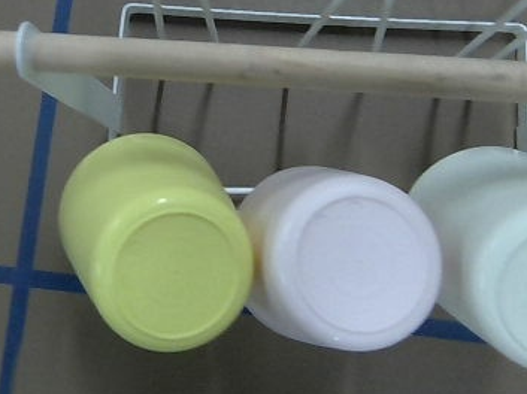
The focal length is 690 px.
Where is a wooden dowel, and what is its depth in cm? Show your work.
Position in the image: (236, 64)
Opposite edges: (349, 90), (351, 52)
Size in pixels = sqrt((351 - 349)^2 + (90 - 52)^2) = 38 px
Physical size ≈ 1.3 cm
Distance from the camera = focal length * physical size / size in pixels = 690 * 1.3 / 38 = 23.6 cm
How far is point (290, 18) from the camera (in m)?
0.411
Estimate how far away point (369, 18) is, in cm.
40.5
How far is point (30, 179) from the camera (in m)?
0.416
